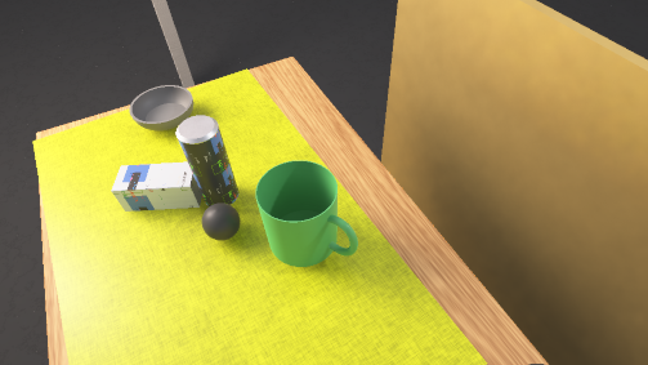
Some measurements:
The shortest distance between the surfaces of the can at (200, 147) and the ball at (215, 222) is 17 mm.
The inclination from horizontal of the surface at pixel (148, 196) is 90 deg.
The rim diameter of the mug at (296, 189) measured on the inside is 95 mm.
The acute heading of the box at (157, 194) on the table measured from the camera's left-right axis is 2 deg.
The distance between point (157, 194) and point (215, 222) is 114 mm.
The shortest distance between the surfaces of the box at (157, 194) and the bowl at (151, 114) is 109 mm.
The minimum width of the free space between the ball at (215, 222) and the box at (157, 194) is 40 mm.
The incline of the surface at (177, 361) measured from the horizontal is 0 deg.
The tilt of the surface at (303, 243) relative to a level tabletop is 89 deg.
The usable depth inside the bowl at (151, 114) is 26 mm.
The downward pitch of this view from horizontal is 47 deg.
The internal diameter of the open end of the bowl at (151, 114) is 101 mm.
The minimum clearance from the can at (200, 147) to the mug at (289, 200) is 73 mm.
